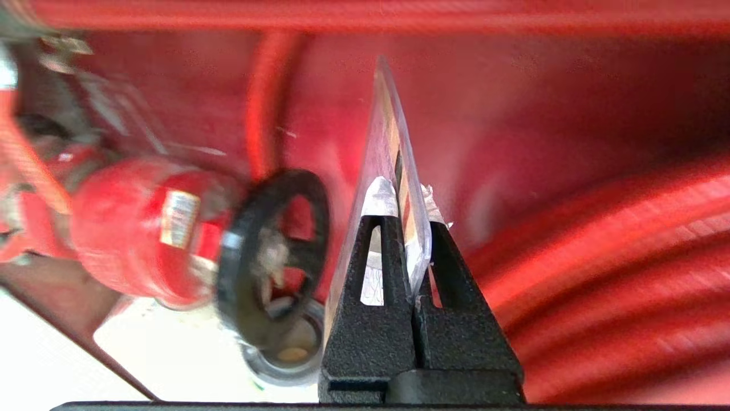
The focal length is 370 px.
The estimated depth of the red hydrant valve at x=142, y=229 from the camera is 22.4 centimeters.
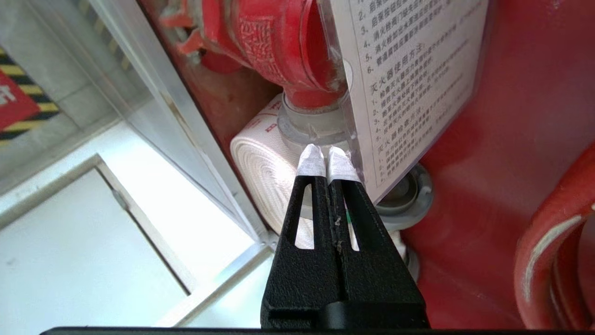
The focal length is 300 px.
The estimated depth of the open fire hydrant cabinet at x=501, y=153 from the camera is 28.1 centimeters.
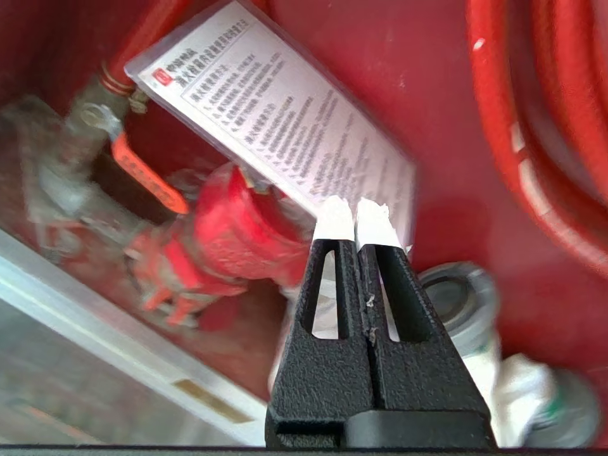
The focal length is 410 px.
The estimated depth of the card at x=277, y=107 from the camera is 24.8 centimeters.
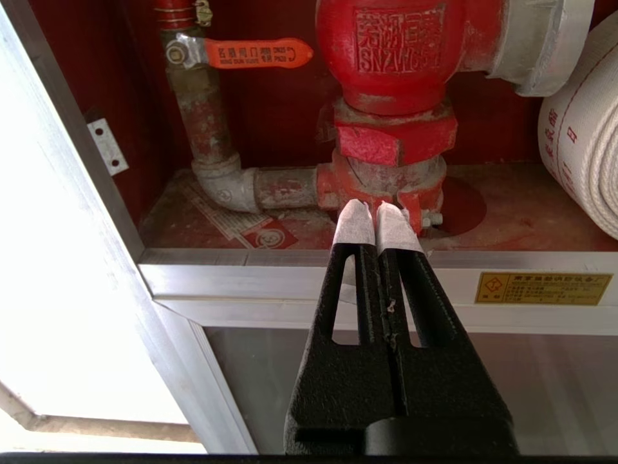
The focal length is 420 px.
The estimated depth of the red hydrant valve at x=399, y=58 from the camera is 24.8 centimeters.
